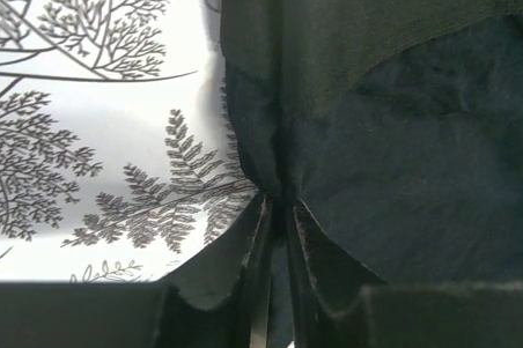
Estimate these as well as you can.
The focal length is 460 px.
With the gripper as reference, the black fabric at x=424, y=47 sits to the right.
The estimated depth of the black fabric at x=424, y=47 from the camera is 14.5 cm.
